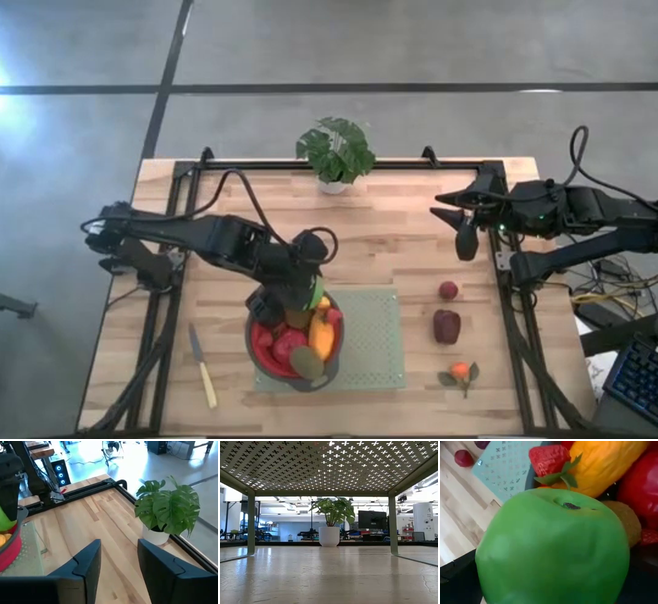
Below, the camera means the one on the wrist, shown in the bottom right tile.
- How far off is the green apple at <552, 545> from whoever took this picture?
- From the viewpoint of this photo, the green apple at <552, 545> is 61 mm away.
- How far must the fingertips go to be at the red apple at <653, 486>?
- Distance from the fingertips to the red apple at <653, 486>: 99 mm.
- aim check on the strawberry at <550, 458>, tolerance 28 mm
- no
- Does pointing the jaws straight at the green apple at <552, 545> require an upward or a downward shift in the gripper camera image?
- In the wrist camera frame, the gripper points at the green apple at <552, 545> by going up.
- how far do I still have to push forward to be even with the strawberry at <550, 458>
- Along the tool axis, the strawberry at <550, 458> sits beyond the tool tip by 23 mm.
